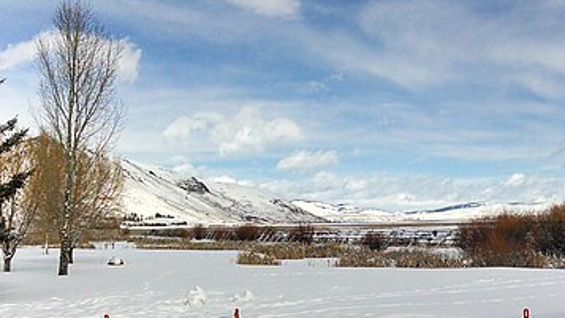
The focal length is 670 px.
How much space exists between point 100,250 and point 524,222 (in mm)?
27569

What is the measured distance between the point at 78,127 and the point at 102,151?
1803 mm

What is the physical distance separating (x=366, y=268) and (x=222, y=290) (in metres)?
9.94

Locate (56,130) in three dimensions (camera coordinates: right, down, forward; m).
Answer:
(-9.61, -1.10, 30.71)

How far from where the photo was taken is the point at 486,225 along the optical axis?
3891 centimetres

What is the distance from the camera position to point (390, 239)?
143ft

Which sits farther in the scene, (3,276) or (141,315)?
(3,276)

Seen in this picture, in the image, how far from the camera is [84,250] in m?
45.5

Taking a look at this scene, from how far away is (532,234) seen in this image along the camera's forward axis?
120 feet

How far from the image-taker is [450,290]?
19585 mm

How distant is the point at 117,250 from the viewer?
45239mm

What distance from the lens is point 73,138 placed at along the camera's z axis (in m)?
30.3

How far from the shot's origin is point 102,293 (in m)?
20.5

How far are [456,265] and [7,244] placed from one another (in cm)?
1854

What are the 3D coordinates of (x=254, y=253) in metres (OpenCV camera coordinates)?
(-1.45, 5.18, 36.29)

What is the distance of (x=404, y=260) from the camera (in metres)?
31.1

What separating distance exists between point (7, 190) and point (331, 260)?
16735mm

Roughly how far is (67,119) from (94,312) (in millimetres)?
15545

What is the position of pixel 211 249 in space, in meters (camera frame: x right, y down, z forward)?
(-4.63, 6.14, 45.50)
